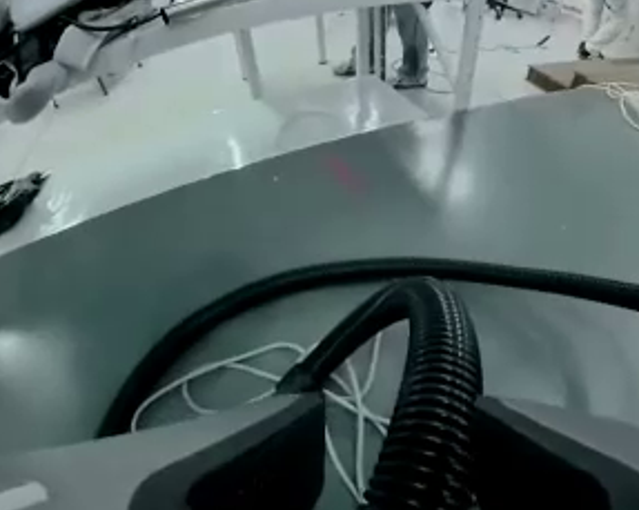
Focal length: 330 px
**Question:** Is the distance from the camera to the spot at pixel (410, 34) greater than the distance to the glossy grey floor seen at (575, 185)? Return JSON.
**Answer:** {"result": true}

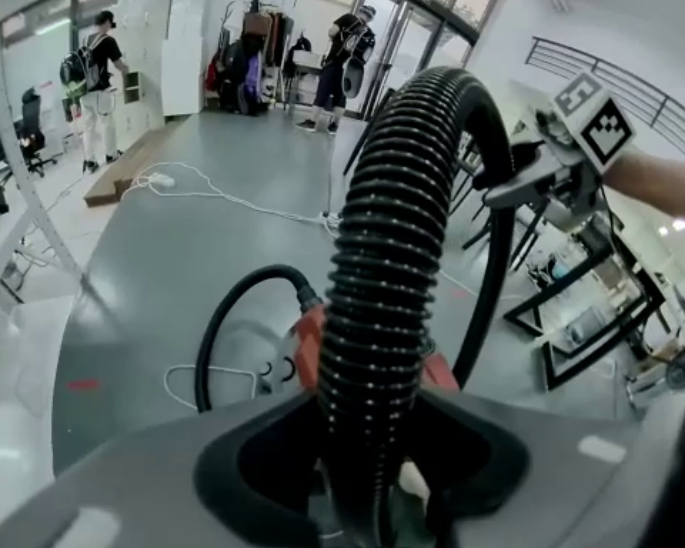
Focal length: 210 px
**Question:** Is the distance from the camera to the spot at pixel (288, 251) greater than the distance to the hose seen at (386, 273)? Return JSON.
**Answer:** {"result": true}

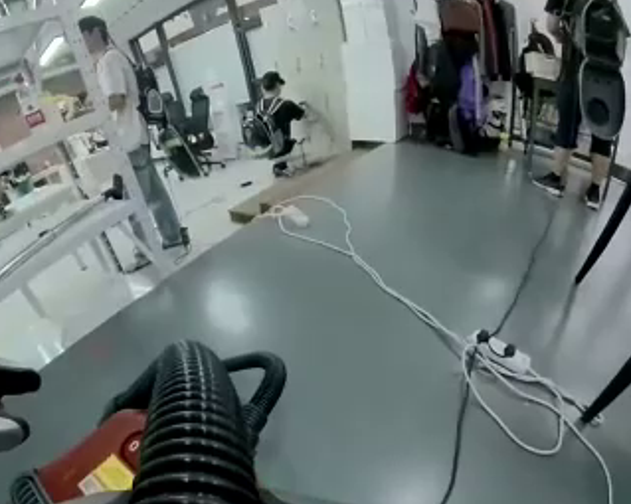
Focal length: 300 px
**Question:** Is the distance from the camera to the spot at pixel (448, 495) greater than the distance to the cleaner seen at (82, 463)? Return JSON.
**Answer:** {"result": true}

